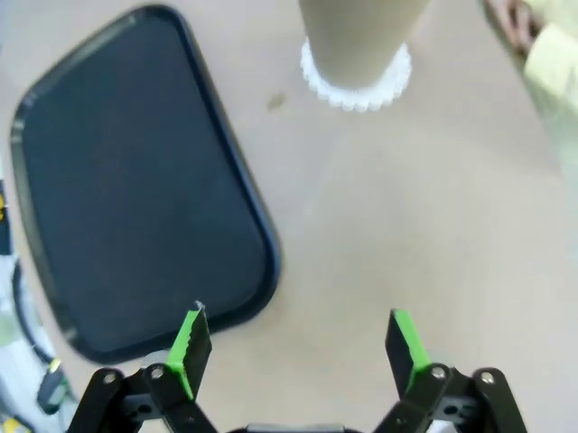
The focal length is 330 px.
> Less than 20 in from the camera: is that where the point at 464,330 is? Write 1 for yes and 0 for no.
1
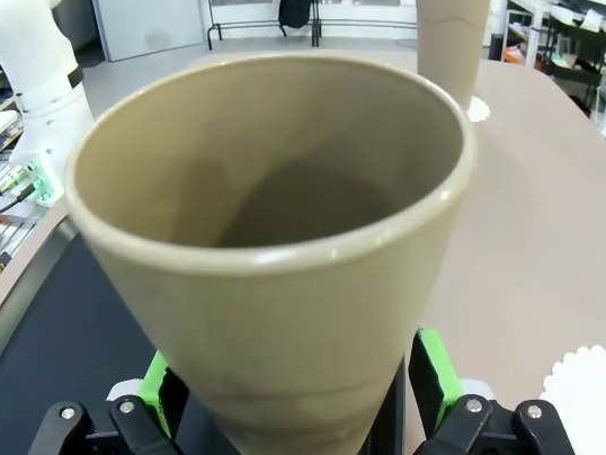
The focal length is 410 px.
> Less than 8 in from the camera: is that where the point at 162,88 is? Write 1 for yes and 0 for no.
1
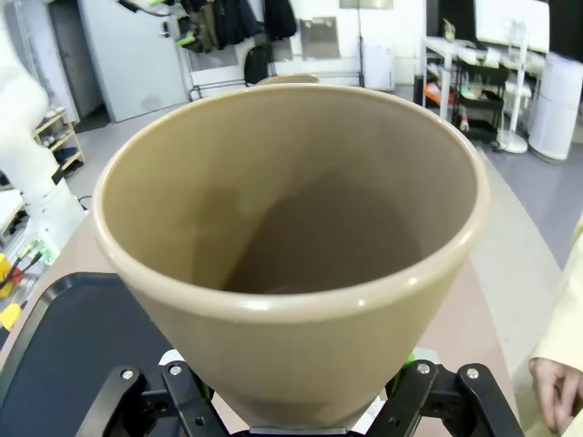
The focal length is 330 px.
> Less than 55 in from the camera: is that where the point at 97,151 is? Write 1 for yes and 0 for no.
0
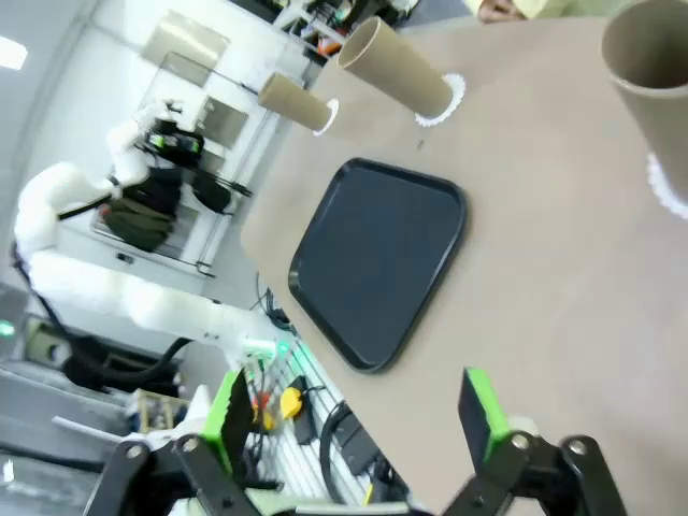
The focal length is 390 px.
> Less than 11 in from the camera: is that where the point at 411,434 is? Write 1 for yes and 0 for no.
0
